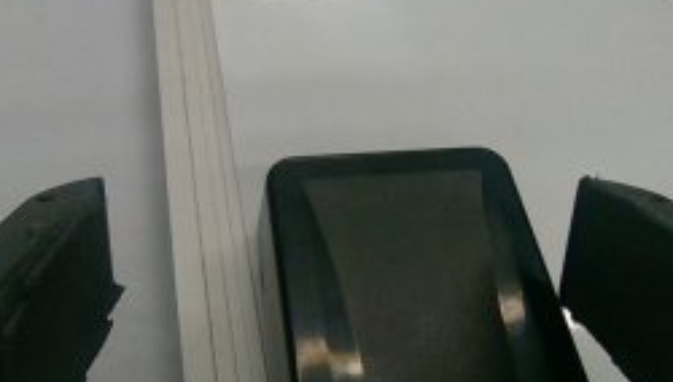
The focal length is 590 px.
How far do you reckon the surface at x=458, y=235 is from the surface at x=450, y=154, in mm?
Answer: approximately 18 mm
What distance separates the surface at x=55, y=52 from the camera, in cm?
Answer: approximately 16.8 cm
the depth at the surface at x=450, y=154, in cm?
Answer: approximately 12.0 cm
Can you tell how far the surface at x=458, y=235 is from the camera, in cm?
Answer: approximately 11.1 cm
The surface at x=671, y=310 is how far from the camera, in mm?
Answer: approximately 80 mm
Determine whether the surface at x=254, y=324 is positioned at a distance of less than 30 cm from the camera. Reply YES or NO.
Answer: YES
